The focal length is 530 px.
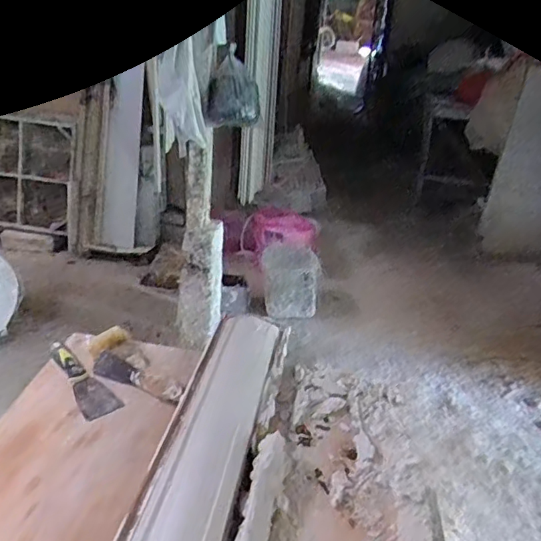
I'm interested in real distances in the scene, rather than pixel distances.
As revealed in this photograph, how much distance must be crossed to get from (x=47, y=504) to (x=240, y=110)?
56.00 inches

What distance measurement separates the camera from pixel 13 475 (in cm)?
69.0

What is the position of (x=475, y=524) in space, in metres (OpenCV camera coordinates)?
(0.642, 0.797, 1.660)

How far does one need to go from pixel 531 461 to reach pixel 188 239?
5.080ft

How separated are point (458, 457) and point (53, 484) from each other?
1642 mm

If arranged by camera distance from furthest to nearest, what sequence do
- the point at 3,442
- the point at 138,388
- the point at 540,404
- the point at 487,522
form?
the point at 540,404 > the point at 487,522 > the point at 138,388 > the point at 3,442

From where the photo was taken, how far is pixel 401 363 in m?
2.384

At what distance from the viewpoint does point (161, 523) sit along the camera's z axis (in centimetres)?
57.9

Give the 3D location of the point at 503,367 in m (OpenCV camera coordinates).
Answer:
(1.005, 0.420, 2.286)

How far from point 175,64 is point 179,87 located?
0.073 metres

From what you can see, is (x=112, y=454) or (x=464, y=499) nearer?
(x=112, y=454)

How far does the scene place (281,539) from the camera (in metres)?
0.627

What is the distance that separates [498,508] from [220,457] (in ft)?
4.736

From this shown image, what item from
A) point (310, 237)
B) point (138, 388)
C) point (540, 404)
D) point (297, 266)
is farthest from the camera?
point (310, 237)

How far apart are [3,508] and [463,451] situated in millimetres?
1735

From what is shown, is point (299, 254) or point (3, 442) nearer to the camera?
point (3, 442)

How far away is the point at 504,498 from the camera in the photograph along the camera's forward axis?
1.783 m

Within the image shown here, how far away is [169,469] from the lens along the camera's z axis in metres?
0.644

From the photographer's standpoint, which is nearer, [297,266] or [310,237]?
[297,266]

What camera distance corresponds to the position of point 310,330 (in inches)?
105.47

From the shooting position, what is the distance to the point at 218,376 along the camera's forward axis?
82.2 centimetres

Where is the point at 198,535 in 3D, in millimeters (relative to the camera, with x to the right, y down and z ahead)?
(-78, 284, 567)

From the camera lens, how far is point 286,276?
2626 millimetres
